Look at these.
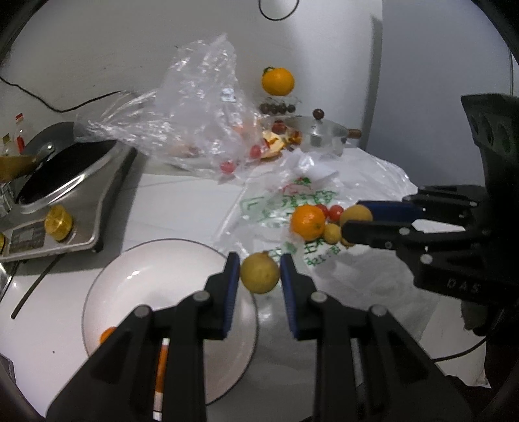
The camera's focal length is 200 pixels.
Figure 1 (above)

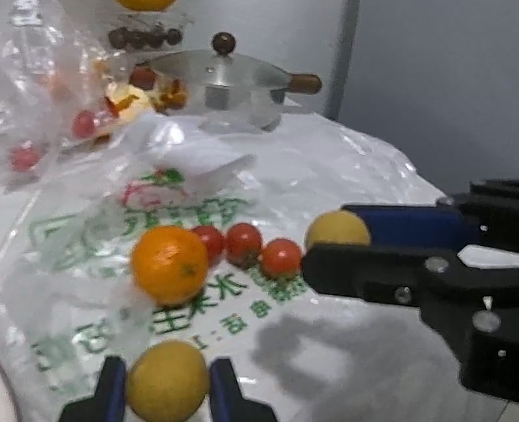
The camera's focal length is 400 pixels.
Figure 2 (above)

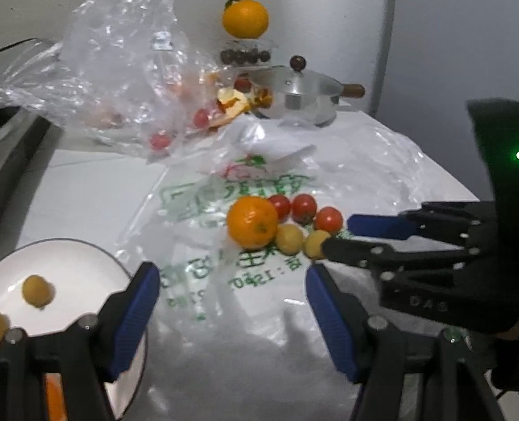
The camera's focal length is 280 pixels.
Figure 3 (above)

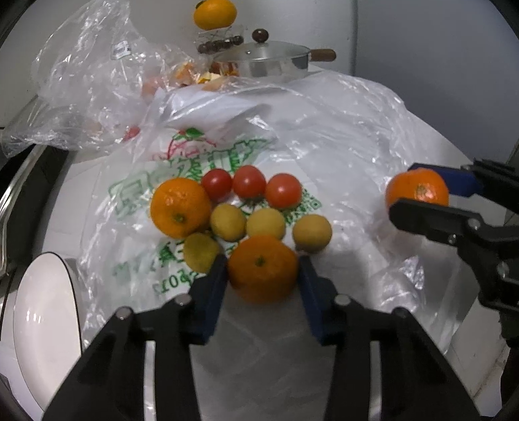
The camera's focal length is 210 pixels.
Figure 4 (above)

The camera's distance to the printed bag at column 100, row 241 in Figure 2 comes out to 25.2 centimetres.
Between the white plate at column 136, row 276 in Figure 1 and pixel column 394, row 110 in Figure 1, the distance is 76.8 centimetres.
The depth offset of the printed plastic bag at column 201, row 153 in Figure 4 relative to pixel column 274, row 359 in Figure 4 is 10.2 centimetres.
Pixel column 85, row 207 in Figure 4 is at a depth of 19.3 centimetres.
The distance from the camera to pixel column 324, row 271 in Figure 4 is 12.7 centimetres.
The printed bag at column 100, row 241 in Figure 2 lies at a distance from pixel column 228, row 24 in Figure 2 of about 61.4 centimetres.
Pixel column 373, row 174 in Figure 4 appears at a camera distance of 16.0 centimetres.
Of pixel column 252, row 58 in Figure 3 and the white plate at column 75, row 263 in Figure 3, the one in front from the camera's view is the white plate at column 75, row 263 in Figure 3.
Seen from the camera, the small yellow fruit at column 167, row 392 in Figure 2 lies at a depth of 10.0 centimetres.
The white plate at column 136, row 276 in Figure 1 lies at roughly 18.2 centimetres from the camera.
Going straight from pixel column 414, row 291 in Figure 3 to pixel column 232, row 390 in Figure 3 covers 12.3 centimetres.
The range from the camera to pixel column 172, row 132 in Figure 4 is 15.3 centimetres.
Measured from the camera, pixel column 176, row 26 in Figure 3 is 31.2 centimetres away.
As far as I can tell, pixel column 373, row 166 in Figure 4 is 16.4 centimetres from the camera.
